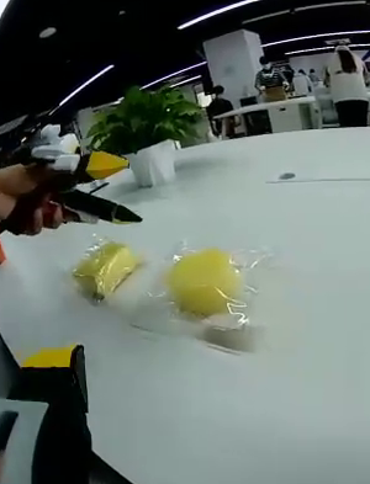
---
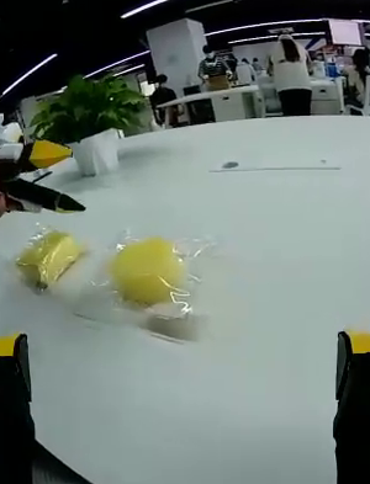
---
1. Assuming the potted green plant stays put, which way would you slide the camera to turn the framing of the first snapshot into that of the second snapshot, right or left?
right
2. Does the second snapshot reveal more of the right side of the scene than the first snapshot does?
yes
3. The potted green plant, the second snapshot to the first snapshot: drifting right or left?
right
